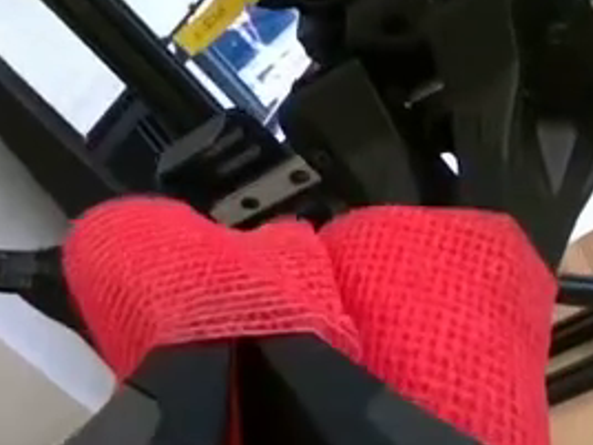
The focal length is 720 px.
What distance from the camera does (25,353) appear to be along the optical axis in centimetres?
276.8

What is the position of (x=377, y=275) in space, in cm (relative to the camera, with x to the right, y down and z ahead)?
(1.3, 0.9, 12.7)

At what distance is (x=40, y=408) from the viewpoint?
2928 millimetres

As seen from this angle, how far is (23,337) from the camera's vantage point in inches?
109.72

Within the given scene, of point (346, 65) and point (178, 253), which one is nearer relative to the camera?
point (178, 253)

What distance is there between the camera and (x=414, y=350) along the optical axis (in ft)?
0.389

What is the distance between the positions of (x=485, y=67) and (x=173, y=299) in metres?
0.102

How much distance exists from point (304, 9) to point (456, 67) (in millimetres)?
51

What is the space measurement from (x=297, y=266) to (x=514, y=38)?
0.274ft

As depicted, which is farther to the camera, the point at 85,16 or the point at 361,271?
the point at 85,16

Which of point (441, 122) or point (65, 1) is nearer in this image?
point (441, 122)

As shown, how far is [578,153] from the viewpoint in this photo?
0.595ft

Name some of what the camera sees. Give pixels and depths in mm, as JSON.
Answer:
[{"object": "bunched loose strip", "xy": [220, 319], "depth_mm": 92}]

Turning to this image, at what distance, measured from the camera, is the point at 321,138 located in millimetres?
190

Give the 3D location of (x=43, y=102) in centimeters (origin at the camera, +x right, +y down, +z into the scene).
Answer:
(-94.3, -44.5, 253.3)

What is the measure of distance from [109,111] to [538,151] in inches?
104.25

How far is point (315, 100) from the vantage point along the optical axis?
0.189 metres

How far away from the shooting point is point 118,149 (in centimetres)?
268.4
